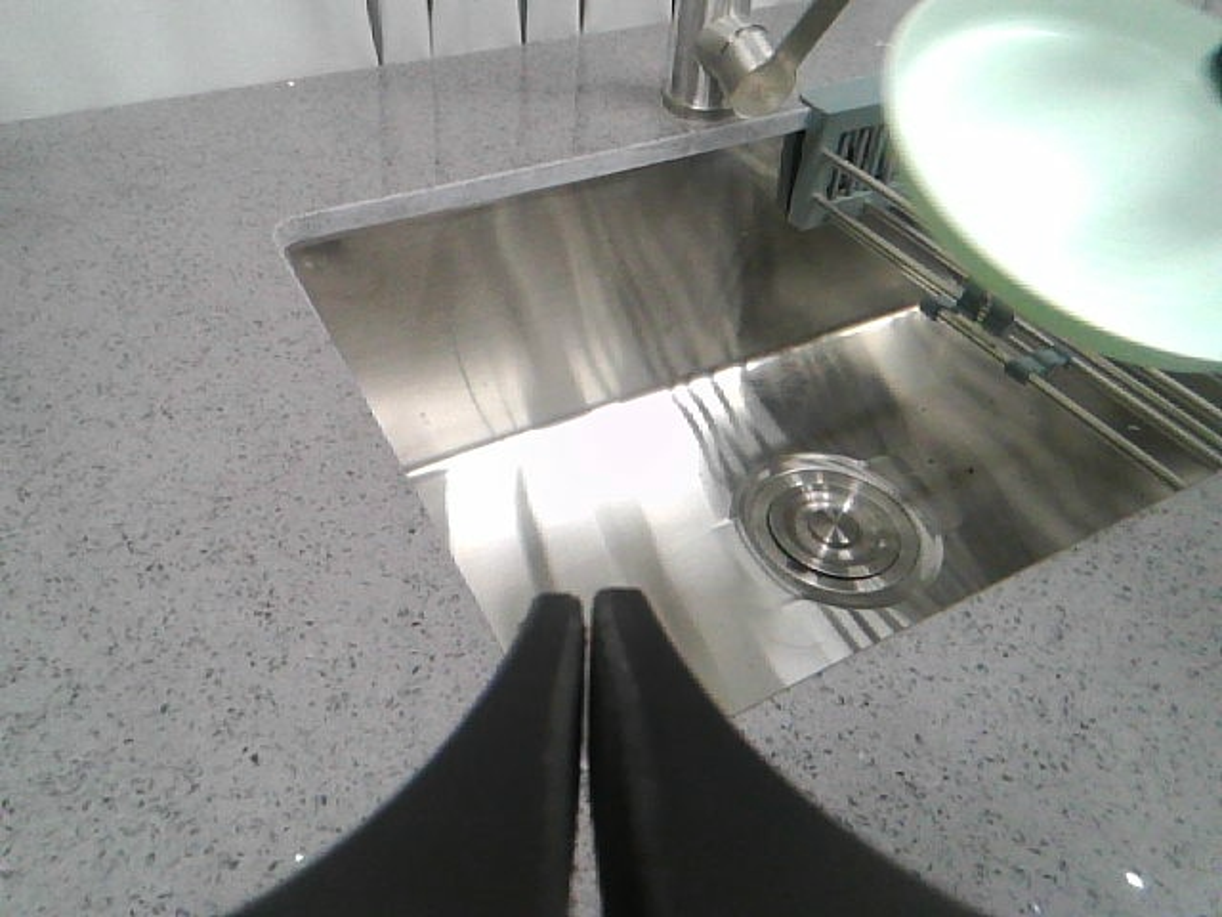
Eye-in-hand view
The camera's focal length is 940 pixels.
Query: The round steel drain at x=829, y=526 is staying where it is; to get the pale mint-green plate at x=1054, y=125 there, must it go farther from the camera or closer to it?
Result: Farther
Query: Check this for me: is the round steel drain at x=829, y=526 wider than 300 mm?
Result: No
Query: Which way does the pale mint-green plate at x=1054, y=125 have to go in the picture to reach the round steel drain at x=829, y=526? Up or down?
Result: Down
Query: Right or left: which way would the pale mint-green plate at x=1054, y=125 need to move to be horizontally centred in the frame?
Result: Left
